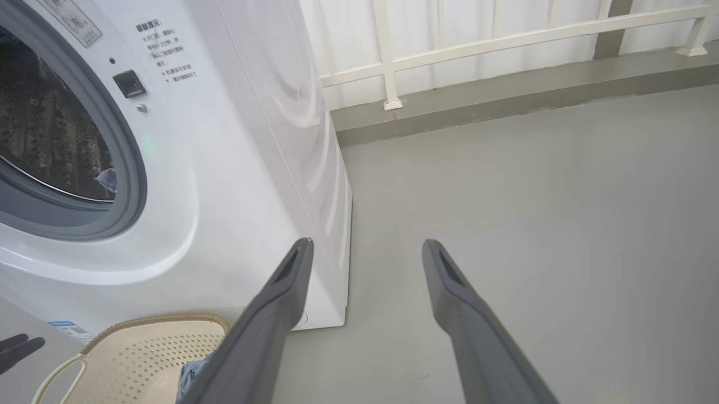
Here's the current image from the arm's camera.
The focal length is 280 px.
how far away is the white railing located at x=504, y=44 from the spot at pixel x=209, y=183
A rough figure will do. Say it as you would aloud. one thousand sixty millimetres
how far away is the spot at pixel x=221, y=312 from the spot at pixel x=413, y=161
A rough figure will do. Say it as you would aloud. six hundred forty-four millimetres
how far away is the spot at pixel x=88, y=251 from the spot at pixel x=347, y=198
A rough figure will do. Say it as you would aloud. four hundred sixty-seven millimetres
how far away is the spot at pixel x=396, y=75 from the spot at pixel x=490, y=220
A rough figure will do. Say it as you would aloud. seven hundred fourteen millimetres
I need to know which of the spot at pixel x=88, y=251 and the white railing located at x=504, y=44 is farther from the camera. the white railing located at x=504, y=44
